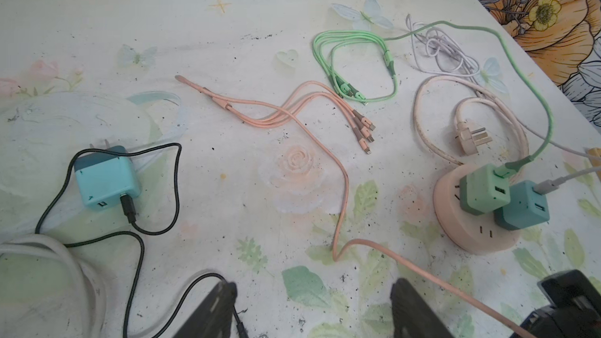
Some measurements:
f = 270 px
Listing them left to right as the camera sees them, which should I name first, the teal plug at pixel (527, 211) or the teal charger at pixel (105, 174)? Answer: the teal charger
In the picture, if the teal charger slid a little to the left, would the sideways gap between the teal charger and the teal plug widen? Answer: yes
